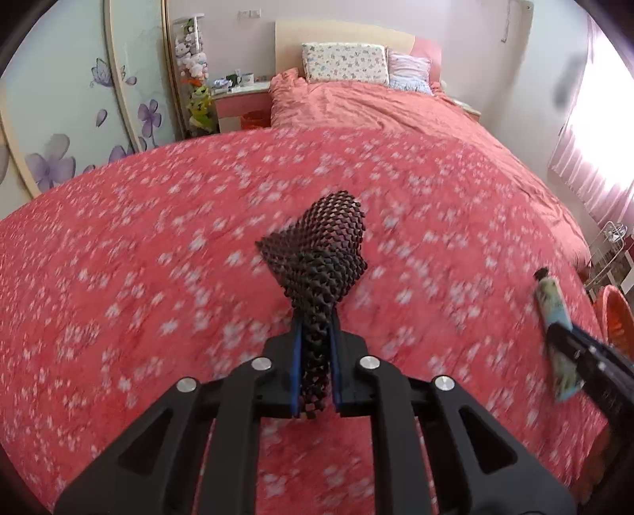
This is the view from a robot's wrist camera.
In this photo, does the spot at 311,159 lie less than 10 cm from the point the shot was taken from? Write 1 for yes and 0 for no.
0
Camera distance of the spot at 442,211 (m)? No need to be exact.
0.21
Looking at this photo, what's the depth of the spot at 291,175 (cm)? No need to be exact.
22
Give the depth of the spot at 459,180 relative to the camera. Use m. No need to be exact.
0.25
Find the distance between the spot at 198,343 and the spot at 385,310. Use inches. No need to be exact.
4
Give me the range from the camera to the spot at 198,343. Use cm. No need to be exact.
12
